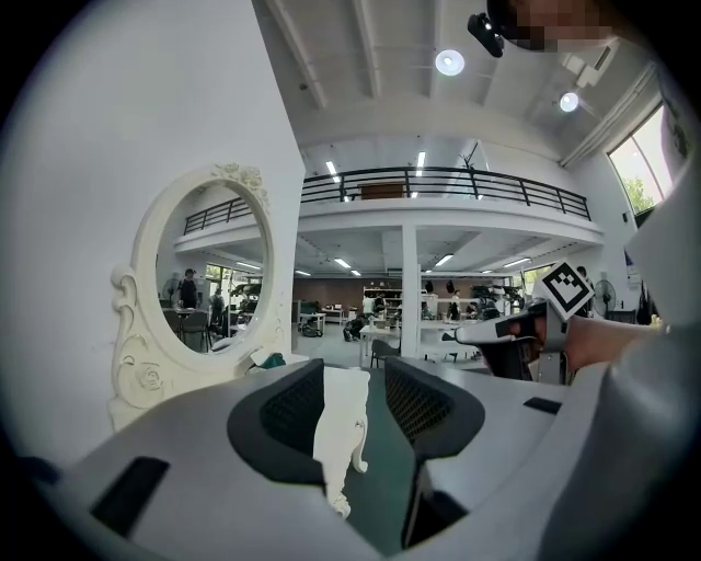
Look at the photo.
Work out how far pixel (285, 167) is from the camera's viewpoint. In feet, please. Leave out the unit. 2.4
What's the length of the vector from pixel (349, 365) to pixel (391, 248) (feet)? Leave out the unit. 8.7
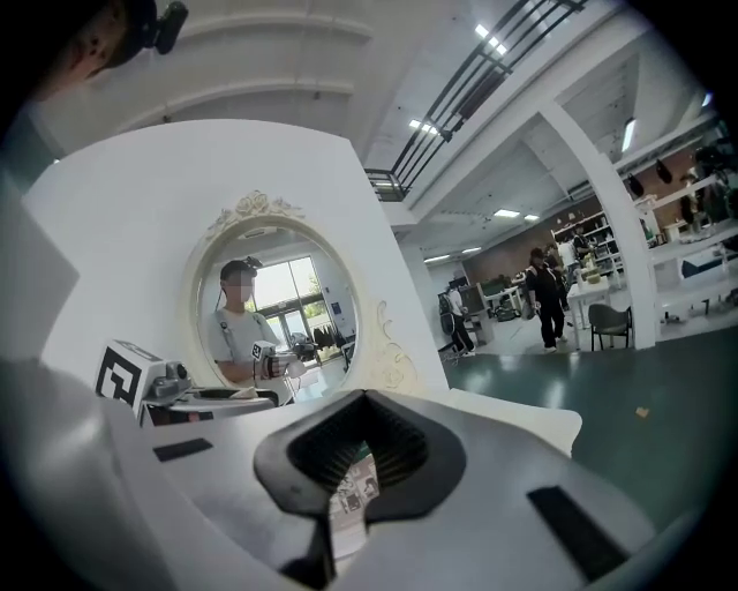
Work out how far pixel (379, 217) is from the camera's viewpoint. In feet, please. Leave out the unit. 2.1
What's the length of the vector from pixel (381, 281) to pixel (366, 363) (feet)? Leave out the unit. 0.8
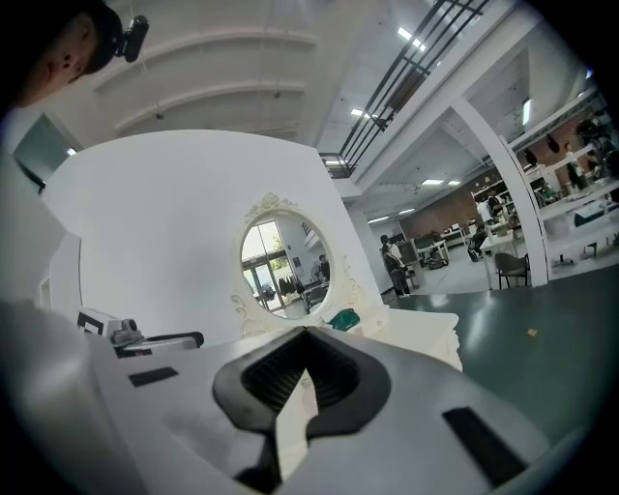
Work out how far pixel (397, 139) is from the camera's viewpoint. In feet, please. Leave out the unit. 5.6
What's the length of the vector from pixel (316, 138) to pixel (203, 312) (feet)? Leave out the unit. 15.5
